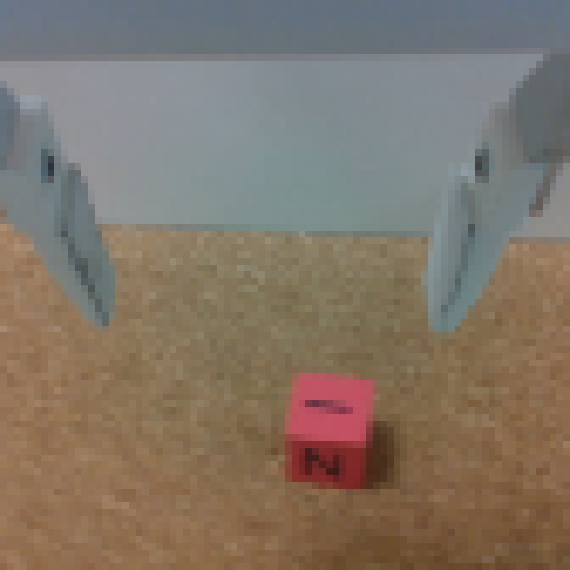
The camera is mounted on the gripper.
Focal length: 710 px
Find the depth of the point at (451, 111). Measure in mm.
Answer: 388
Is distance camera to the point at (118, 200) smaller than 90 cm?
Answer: Yes.
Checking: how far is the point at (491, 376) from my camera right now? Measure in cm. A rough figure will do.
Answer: 36
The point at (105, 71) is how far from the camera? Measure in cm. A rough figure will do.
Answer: 39
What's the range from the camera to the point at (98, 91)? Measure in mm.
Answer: 393
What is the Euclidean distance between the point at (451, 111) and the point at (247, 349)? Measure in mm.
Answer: 169
